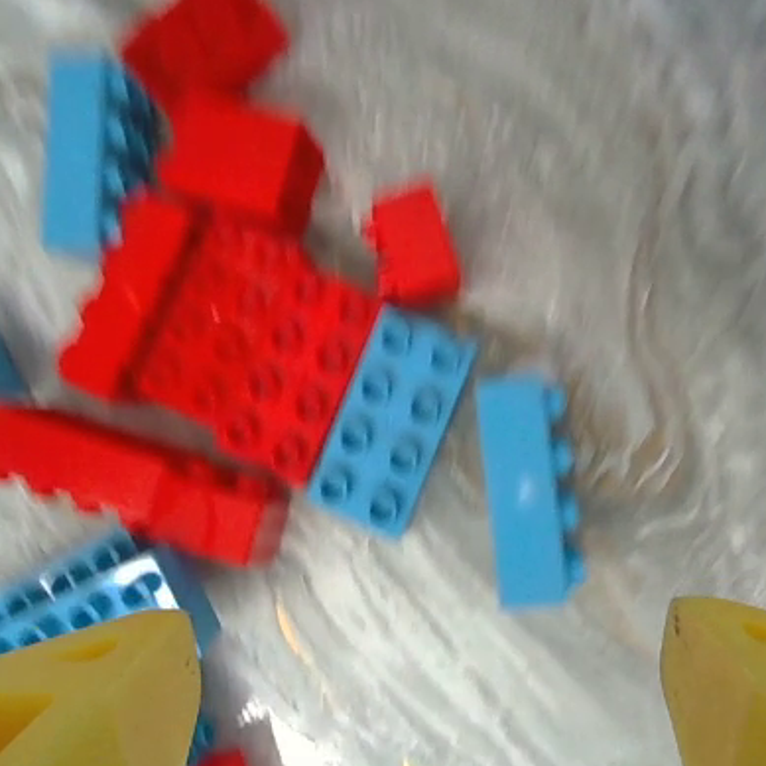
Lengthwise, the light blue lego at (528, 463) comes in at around 6.3 centimeters.
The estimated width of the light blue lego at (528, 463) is 2.1 centimeters.
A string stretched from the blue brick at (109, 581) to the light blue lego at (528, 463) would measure 12.2 centimeters.
